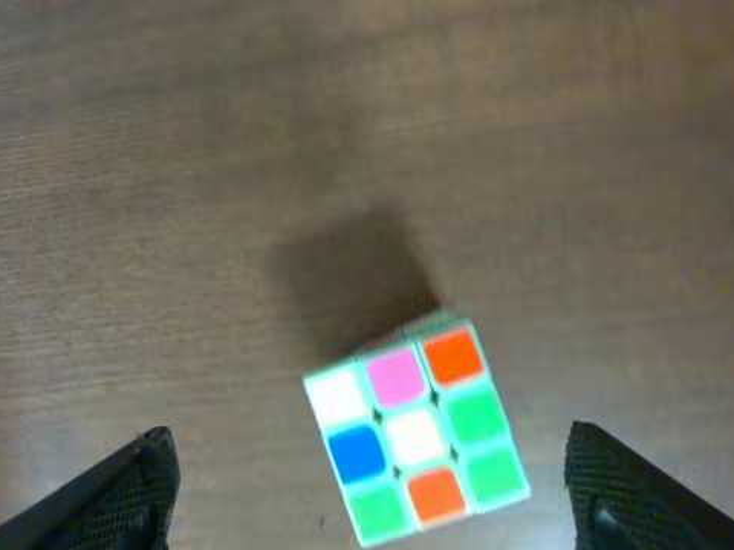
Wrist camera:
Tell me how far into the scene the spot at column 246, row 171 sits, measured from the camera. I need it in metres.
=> Around 0.218 metres
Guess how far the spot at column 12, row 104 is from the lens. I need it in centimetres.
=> Around 22.6 centimetres
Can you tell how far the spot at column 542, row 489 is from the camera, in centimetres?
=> Around 20.6 centimetres
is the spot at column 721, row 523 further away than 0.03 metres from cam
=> Yep
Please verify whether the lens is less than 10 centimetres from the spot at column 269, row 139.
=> Nope
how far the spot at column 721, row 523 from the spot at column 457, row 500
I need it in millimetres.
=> Around 91 millimetres
